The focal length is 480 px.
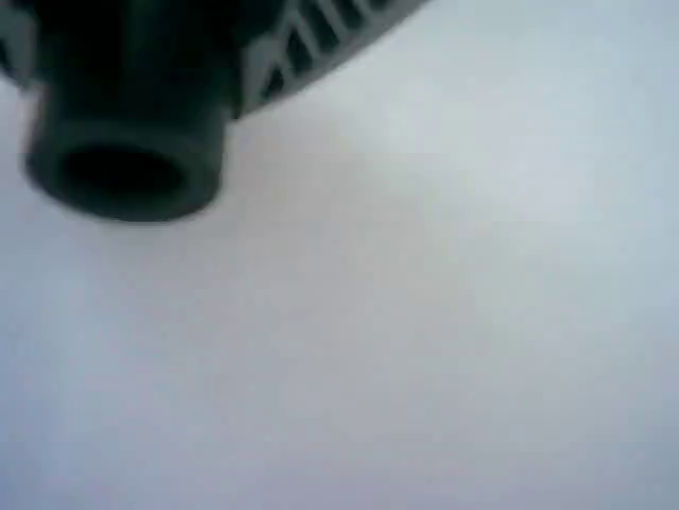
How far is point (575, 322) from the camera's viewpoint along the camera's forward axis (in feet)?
0.53

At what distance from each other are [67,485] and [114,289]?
0.319ft

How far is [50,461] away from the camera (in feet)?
0.65

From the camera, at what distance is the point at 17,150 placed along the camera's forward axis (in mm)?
150

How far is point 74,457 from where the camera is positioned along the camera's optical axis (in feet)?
0.65

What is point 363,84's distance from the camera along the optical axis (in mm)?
137

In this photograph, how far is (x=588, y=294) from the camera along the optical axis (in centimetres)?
15.8

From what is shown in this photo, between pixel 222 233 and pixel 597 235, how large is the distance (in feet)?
0.39

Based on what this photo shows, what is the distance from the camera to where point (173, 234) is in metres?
0.16

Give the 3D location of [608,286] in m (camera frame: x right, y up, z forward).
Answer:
(0.089, -0.013, 0.157)

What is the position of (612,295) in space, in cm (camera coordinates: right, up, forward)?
(9.1, -1.6, 15.8)

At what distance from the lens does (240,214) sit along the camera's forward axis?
0.15 m

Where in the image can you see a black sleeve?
[122,149]

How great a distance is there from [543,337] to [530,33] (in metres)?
0.10

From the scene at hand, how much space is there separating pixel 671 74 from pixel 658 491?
0.16 metres
